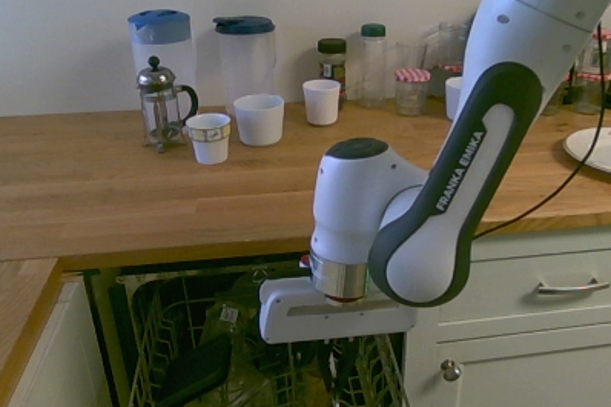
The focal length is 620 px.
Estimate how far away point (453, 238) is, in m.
0.582
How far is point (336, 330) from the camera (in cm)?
76.4
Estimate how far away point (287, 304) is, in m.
0.733
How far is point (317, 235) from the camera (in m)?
0.716
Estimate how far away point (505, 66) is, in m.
0.553
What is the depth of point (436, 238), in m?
0.582
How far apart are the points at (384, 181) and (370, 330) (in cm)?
21.5
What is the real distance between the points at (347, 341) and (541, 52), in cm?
43.0
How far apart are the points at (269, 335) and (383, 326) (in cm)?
14.4
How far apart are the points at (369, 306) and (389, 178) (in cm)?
18.2
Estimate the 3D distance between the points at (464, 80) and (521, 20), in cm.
7.4
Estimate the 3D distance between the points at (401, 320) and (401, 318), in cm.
0.2
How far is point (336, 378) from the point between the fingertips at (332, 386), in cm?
2.1
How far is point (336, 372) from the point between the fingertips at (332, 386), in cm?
2.7
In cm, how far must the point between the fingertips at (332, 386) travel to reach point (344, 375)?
3.1
